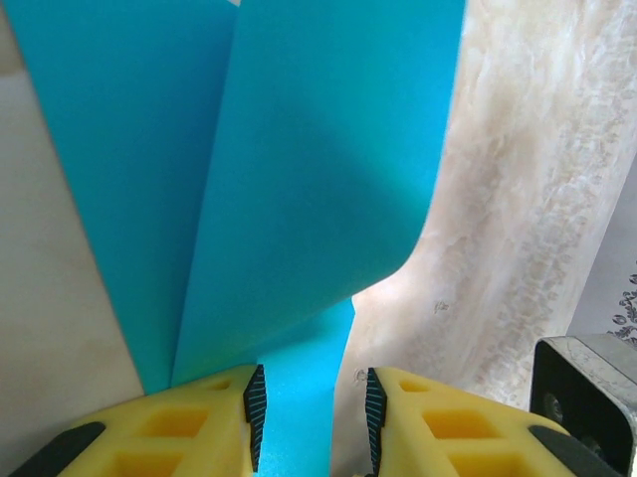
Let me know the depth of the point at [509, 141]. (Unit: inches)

6.5

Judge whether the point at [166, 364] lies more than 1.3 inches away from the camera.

Yes

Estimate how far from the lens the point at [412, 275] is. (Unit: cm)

13.8

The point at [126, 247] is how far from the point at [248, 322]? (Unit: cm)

2.6

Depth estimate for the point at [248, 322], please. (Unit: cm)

7.5

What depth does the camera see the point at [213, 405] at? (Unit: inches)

2.8

